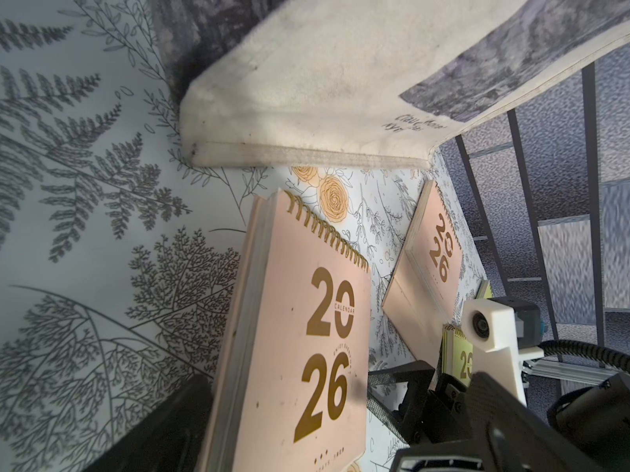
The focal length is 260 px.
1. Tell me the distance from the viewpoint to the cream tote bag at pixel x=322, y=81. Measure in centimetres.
~12.8 cm.
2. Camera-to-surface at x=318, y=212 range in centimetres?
~21.5 cm.
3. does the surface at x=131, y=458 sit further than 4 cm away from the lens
Yes.
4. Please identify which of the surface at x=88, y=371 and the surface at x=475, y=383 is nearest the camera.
The surface at x=475, y=383.
